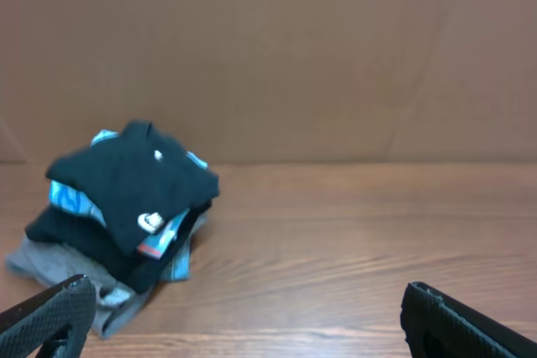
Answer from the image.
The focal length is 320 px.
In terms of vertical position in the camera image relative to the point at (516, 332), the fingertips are further up.
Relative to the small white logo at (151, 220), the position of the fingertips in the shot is lower.
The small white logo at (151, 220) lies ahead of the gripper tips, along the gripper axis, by 27 centimeters.
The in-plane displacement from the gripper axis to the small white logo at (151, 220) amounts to 12 centimeters to the left and 15 centimeters down.
